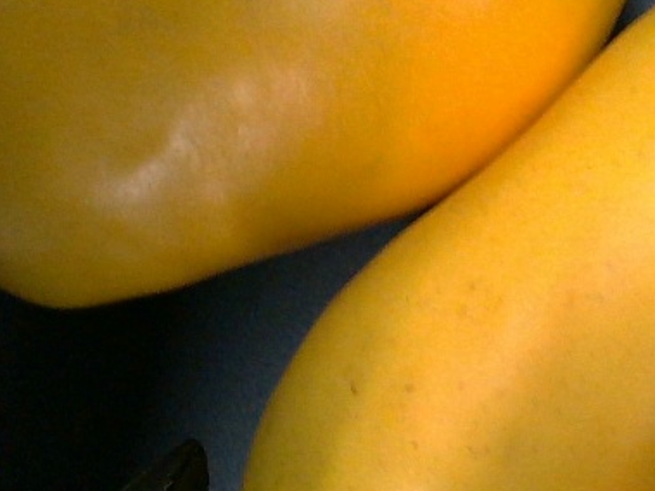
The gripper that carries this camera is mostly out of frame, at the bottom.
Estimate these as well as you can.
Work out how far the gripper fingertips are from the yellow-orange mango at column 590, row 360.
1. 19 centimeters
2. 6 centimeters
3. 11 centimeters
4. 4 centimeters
4. 4 centimeters
